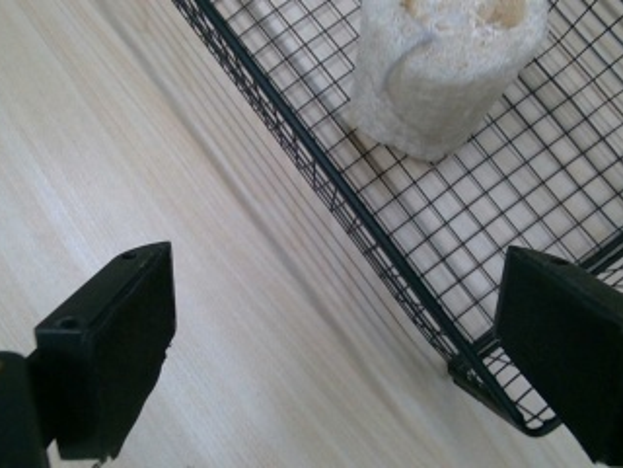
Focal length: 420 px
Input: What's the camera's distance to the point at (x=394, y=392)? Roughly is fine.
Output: 203 mm
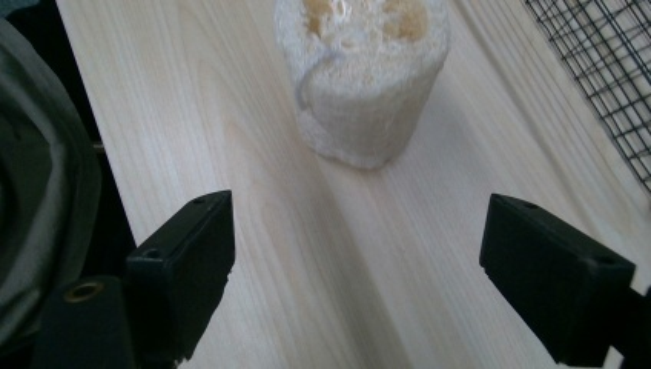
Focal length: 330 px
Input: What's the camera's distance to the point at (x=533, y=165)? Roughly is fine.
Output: 179 mm
